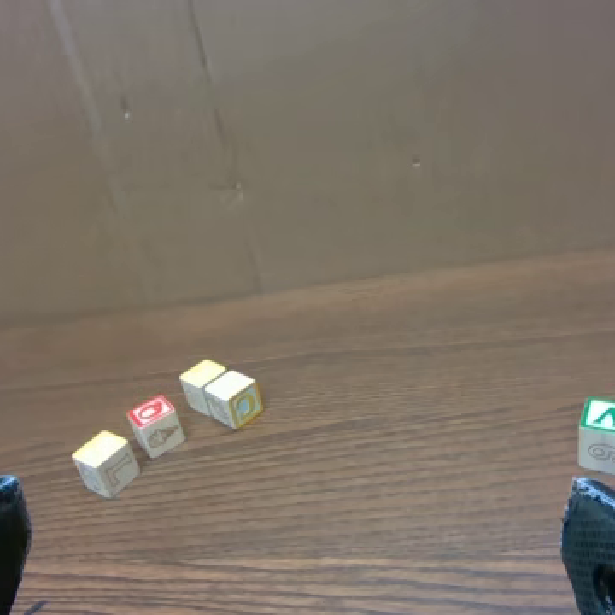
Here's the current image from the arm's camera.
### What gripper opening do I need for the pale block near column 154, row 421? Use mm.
33 mm.

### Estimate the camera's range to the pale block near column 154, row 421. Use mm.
410 mm.

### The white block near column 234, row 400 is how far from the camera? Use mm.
420 mm.

